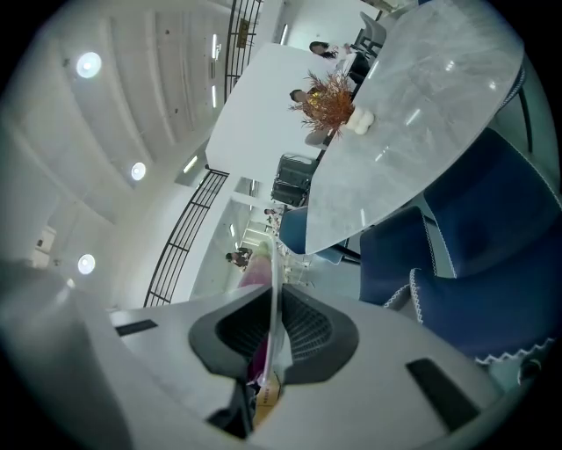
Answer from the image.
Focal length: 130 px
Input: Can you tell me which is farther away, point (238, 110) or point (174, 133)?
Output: point (174, 133)
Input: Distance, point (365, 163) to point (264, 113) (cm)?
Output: 345
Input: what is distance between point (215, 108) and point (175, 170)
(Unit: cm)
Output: 489
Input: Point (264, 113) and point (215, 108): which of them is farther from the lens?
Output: point (215, 108)
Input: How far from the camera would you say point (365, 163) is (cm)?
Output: 37
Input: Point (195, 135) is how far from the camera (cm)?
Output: 539
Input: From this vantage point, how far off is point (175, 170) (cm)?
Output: 440
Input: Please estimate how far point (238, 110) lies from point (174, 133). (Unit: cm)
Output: 445
